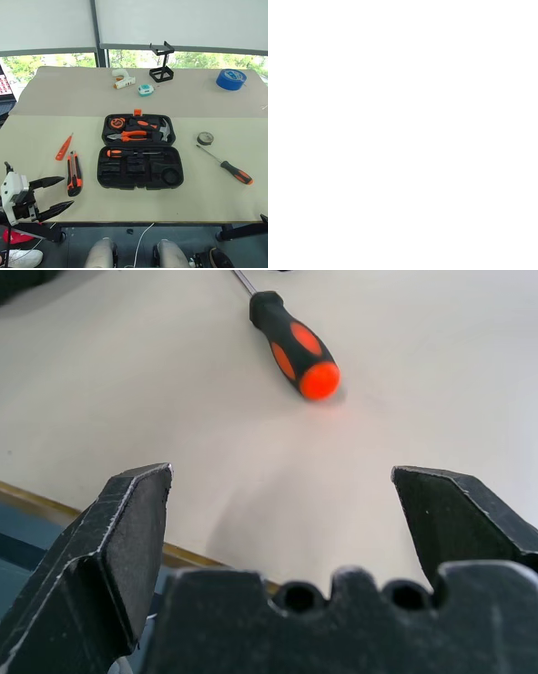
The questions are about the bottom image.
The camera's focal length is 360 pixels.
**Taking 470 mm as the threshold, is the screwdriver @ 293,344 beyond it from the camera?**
No

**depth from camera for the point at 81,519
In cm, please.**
6.6 cm

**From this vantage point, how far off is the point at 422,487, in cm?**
8.9 cm

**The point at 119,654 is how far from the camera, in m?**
0.067 m

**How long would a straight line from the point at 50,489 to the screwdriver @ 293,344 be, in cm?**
14.1 cm

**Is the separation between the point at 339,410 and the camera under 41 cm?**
Yes

